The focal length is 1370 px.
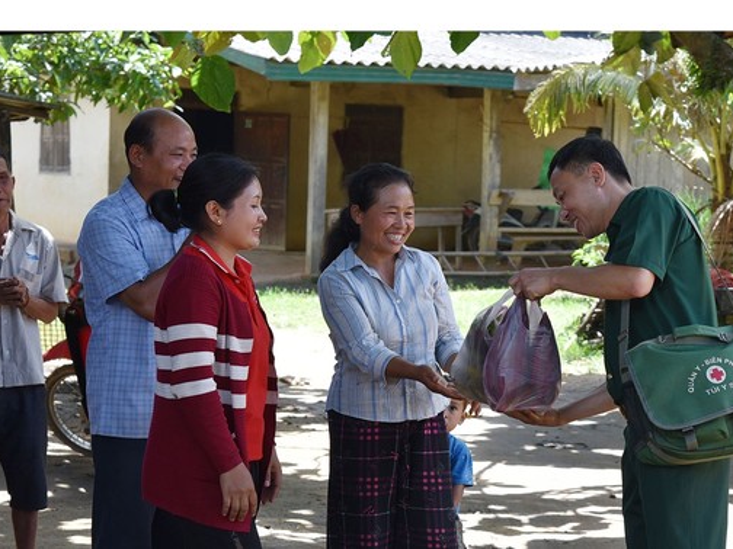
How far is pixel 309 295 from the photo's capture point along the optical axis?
16.3 metres

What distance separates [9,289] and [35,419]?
1.74 feet

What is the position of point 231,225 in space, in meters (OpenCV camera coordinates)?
(-0.37, -0.14, 3.80)

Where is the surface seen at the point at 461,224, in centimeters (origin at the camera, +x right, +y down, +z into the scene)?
(136, -72, 1958)

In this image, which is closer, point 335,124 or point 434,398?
point 434,398

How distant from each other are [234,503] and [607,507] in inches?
154

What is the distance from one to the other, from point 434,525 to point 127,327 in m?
1.16

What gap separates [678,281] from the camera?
3.78m

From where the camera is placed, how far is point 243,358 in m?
3.71

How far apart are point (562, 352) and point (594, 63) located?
13.4ft

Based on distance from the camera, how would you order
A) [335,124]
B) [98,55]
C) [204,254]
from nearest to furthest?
[204,254] → [98,55] → [335,124]

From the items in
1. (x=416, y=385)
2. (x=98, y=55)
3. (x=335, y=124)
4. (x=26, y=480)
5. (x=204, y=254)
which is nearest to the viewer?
(x=204, y=254)

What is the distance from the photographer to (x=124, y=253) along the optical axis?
412 cm

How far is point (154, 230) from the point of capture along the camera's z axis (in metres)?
4.23

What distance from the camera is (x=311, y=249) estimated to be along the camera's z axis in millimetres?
18403

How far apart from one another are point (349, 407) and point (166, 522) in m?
0.91

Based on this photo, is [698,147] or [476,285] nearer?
[698,147]

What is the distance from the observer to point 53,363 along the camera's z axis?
10857mm

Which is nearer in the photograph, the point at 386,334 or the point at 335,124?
the point at 386,334

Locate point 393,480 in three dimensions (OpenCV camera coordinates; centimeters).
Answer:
(9, 66, 436)

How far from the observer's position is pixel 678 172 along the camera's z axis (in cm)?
1905

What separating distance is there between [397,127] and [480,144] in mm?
1343

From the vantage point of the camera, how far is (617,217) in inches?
150
